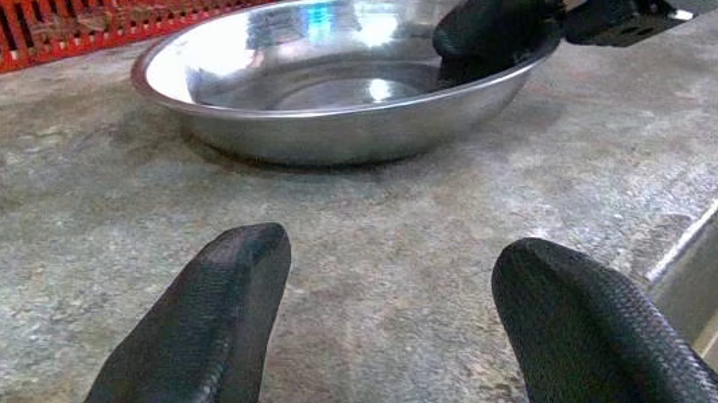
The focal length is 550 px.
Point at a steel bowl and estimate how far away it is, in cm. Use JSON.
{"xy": [322, 81], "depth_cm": 26.7}
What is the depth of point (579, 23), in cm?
19.4
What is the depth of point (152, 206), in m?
0.18
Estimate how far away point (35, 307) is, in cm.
13.6
